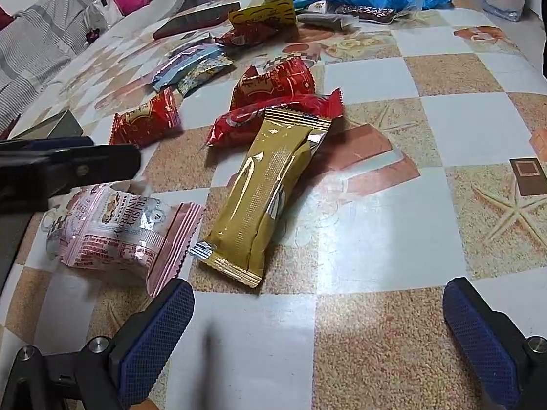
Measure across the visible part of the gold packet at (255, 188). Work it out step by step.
True span ≈ 2.8 cm
Edges: (235, 180), (286, 202)
Span in pixels = √((286 - 235)² + (202 - 180)²) = 56 px
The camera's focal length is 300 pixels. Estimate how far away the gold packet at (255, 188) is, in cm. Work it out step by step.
Distance = focal length × true span / span in pixels = 300 × 2.8 / 56 = 15.0 cm
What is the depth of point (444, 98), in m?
0.181
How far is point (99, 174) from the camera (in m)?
0.114
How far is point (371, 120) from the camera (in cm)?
18.1
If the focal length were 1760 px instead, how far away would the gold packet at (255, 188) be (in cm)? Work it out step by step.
Distance = focal length × true span / span in pixels = 1760 × 2.8 / 56 = 88.0 cm
